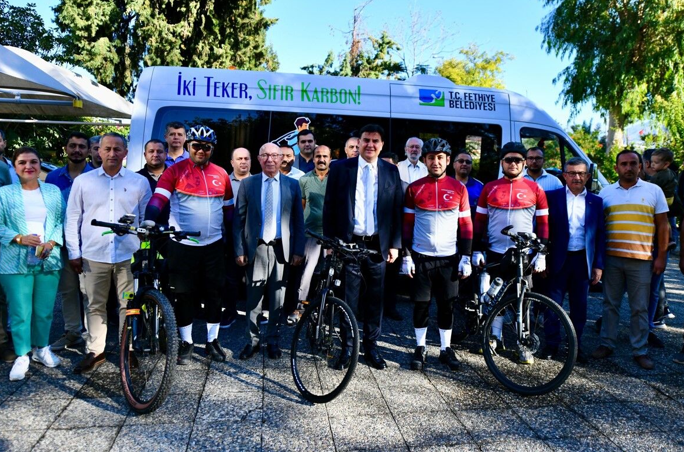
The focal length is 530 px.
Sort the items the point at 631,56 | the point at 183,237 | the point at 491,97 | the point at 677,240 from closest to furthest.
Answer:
1. the point at 183,237
2. the point at 491,97
3. the point at 677,240
4. the point at 631,56

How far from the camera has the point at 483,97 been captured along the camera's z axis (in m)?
7.59

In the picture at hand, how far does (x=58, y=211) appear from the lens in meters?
4.49

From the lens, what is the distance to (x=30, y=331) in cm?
431

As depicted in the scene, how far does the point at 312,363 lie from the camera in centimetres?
392

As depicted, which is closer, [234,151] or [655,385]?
[655,385]

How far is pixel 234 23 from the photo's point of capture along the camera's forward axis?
2299 cm

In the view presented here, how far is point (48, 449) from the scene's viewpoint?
307 cm

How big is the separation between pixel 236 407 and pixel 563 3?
21647 millimetres

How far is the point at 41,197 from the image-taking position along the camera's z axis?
438cm

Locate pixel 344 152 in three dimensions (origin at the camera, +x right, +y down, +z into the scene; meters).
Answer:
(0.04, -0.97, 6.92)

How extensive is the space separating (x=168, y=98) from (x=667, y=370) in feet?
20.5

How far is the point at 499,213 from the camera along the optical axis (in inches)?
188

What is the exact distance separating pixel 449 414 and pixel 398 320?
2530mm

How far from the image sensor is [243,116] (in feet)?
22.8

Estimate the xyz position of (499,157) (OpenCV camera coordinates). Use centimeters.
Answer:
(228, -99, 762)

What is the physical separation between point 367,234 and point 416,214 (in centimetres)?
52

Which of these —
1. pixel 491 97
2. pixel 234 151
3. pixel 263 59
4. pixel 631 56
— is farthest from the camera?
pixel 263 59

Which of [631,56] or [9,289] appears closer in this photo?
[9,289]

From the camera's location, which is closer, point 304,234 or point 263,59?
point 304,234

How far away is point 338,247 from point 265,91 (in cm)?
378

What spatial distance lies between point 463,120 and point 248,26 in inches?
744

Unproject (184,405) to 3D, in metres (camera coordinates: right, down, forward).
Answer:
(-1.11, 1.27, 3.70)
